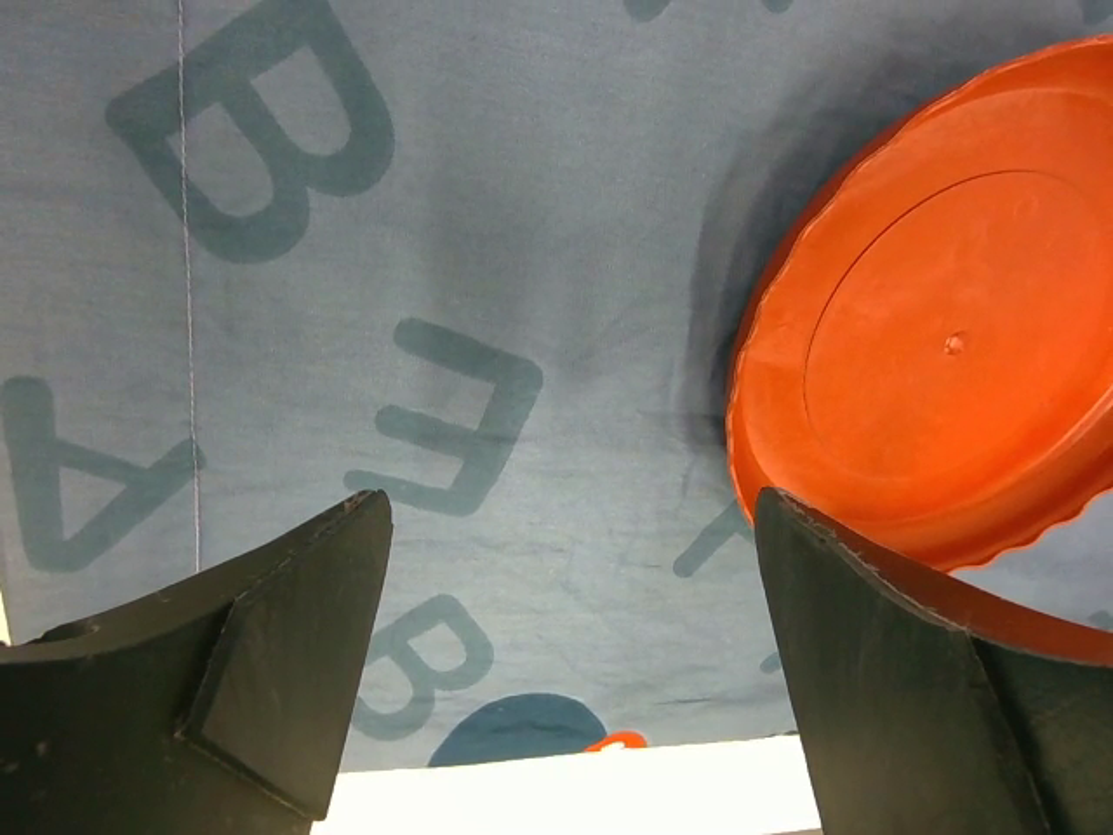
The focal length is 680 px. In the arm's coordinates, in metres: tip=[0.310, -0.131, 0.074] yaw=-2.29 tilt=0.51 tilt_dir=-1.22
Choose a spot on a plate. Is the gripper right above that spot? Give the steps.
Plate: pixel (939, 366)
Where the gripper would land: (522, 408)
Error right in the image ≈ 0.138 m
Error up in the image ≈ 0.001 m
Image right, in the arm's axes = (cos(yaw), sin(yaw)) = (cos(-2.29), sin(-2.29)) = (-0.659, -0.752)
Image up, in the arm's axes = (-sin(yaw), cos(yaw)) = (0.752, -0.659)
Move = error right × image right + error up × image up = 0.138 × (-0.659, -0.752) + 0.001 × (0.752, -0.659) = (-0.090, -0.104) m
New position = tip + move = (0.310, -0.131) + (-0.090, -0.104) = (0.220, -0.235) m
Distance to move = √((-0.090)² + (-0.104)²) = 0.138 m
Lined up (within 0.02 m)? 0.138 ≥ 0.02, so no
